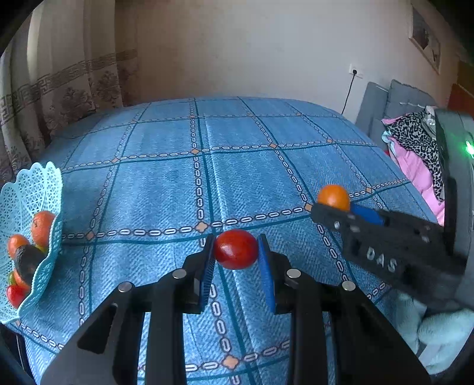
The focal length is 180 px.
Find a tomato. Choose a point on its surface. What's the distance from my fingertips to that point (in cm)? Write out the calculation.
Where the fingertips would meet: pixel (235, 242), depth ≈ 13.1 cm
Tomato: pixel (236, 248), depth ≈ 10.8 cm
Forward = object depth - fingertip depth = 10.8 - 13.1 = -2.3 cm
Right of the fingertips ≈ 0.1 cm
Down from the fingertips ≈ -0.2 cm
Distance = √(forward² + right² + down²) = √((-2.3)² + 0.1² + (-0.2)²) = 2.3 cm
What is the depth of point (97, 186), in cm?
19.3
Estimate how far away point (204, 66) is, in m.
0.864
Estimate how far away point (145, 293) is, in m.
0.068
